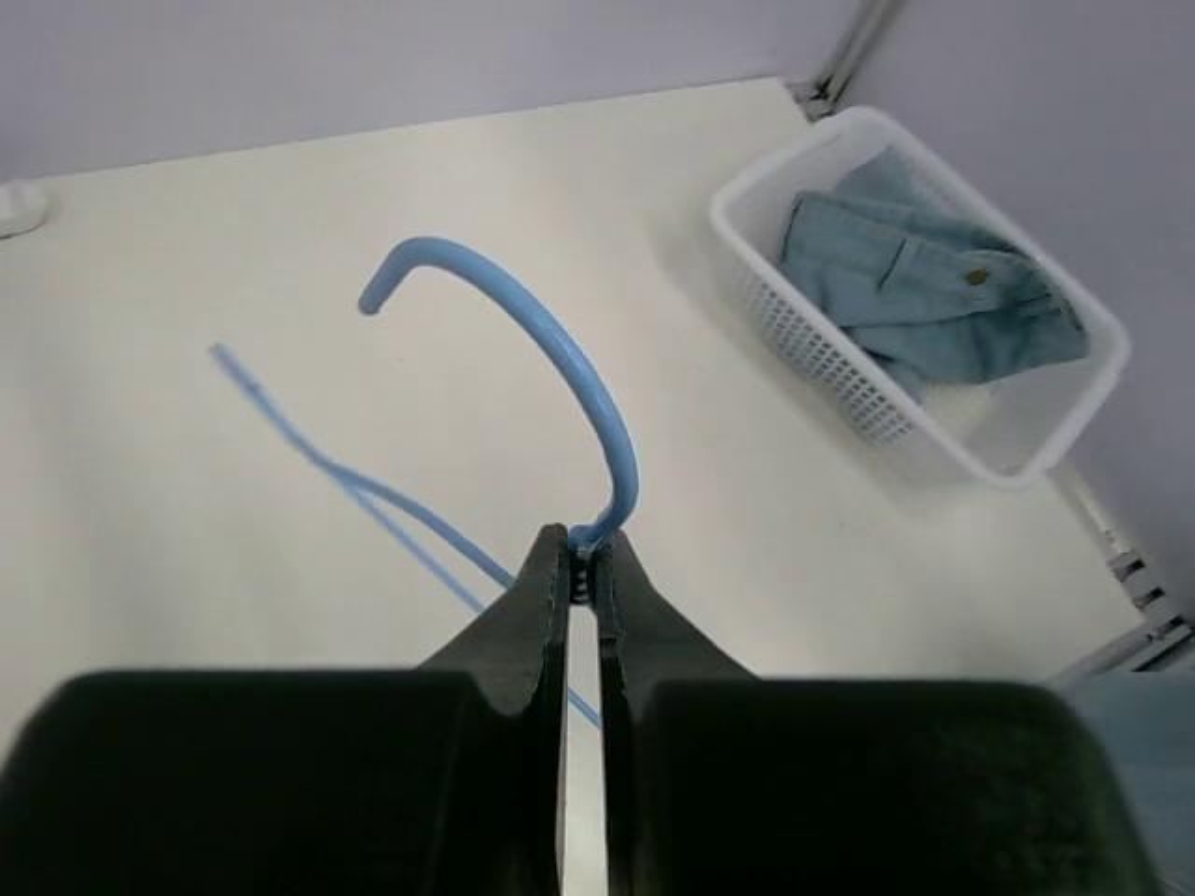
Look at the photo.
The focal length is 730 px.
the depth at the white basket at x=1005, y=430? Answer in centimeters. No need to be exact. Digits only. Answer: 65
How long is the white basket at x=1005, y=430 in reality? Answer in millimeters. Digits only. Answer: 354
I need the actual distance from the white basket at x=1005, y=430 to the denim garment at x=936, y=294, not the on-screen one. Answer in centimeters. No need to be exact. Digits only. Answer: 14
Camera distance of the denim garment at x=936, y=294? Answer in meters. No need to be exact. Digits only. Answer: 0.65
